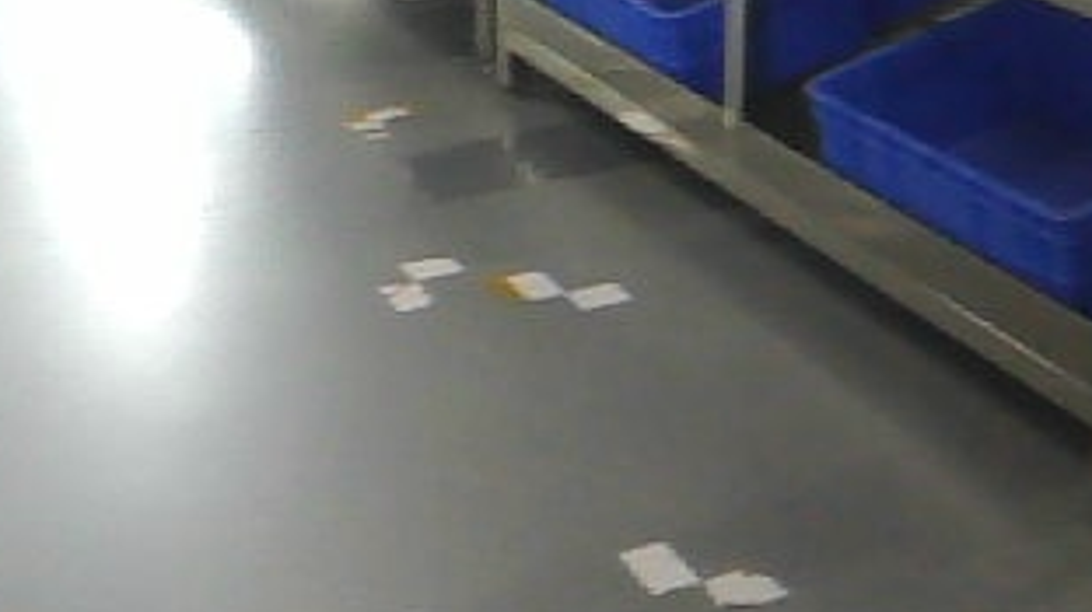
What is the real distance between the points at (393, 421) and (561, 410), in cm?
18.4
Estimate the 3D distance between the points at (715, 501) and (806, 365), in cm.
29.1
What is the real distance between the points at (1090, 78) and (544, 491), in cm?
78.8
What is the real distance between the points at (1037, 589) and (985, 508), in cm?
12.3
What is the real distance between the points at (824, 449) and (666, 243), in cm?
48.4
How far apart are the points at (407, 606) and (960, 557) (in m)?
0.518
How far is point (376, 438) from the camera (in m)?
1.851
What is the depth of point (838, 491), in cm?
173.8
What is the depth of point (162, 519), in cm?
168.8
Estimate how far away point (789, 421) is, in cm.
184.6
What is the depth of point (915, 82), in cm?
200.6
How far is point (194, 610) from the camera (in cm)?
156.3
